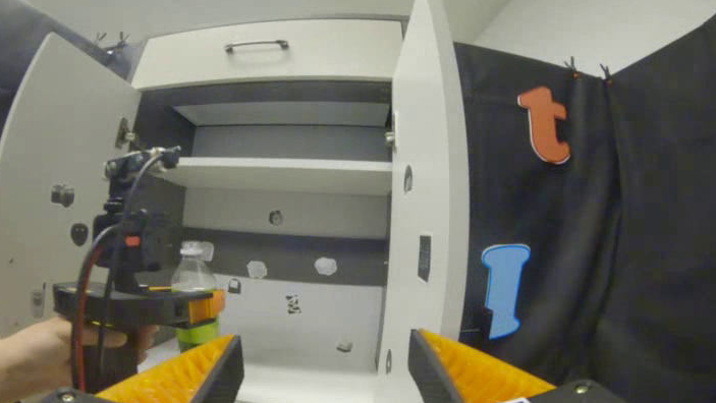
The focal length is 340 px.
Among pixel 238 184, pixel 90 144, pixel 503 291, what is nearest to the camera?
pixel 90 144

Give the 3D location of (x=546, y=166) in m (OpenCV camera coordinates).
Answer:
(0.544, -0.112, 0.821)

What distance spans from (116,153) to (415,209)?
472 mm

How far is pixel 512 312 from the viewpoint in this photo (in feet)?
2.618

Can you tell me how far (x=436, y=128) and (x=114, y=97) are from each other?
0.492m

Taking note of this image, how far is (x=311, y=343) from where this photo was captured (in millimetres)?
698

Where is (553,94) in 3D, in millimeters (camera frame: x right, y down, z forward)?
(634, -381, 855)

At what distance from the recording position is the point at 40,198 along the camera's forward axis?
0.858 feet

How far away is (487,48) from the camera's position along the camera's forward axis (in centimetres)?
87.6

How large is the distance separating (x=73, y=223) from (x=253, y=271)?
0.442 m

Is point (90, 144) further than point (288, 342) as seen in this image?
No

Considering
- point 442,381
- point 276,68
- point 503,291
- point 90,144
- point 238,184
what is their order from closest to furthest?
point 442,381 < point 90,144 < point 276,68 < point 238,184 < point 503,291

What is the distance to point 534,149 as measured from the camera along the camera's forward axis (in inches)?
32.37

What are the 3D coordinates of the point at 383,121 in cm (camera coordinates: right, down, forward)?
(5.9, -19.8, 69.5)

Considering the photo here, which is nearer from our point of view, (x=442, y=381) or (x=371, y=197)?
(x=442, y=381)

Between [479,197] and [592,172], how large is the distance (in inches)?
16.76

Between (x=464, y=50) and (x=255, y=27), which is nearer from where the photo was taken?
(x=255, y=27)

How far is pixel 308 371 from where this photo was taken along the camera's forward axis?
1.994 feet

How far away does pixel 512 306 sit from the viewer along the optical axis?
0.799 metres

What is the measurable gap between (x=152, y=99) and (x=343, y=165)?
1.318 ft

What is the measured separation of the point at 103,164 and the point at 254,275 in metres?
0.444

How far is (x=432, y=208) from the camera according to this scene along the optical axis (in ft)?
0.806

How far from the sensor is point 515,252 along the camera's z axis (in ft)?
2.631
